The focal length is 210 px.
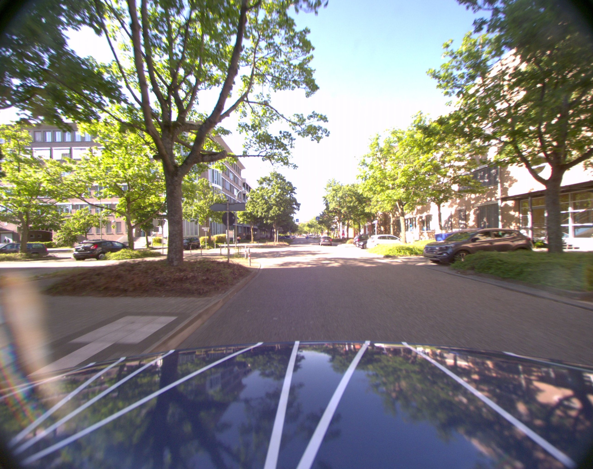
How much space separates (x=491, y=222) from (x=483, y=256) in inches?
650

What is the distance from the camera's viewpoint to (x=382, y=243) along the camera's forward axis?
18.8m

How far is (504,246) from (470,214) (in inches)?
632

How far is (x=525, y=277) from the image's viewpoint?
5.95 meters

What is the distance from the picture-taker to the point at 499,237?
376 inches

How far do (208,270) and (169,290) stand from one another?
1.71 metres

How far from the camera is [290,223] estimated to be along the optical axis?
54134mm

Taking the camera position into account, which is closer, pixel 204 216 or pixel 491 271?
pixel 491 271

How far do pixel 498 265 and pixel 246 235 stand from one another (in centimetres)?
6469

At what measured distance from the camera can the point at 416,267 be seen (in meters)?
10.5

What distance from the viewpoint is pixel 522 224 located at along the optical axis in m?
17.2

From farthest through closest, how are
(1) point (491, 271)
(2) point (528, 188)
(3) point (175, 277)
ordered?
(2) point (528, 188) → (1) point (491, 271) → (3) point (175, 277)

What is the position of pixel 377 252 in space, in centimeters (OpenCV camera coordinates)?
(614, 121, 1599)

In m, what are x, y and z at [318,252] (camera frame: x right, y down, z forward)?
(1.96, 1.51, 19.40)

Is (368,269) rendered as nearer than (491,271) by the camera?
No

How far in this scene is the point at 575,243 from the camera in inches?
541

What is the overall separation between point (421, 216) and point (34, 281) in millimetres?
36316

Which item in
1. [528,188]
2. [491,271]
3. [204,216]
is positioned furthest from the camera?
[204,216]

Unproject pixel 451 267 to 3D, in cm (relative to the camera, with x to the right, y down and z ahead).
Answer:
(738, 149, 998)

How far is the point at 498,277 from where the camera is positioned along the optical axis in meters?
6.72

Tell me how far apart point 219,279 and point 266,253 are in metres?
13.1

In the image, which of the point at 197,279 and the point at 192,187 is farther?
the point at 192,187

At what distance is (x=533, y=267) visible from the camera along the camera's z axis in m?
6.12
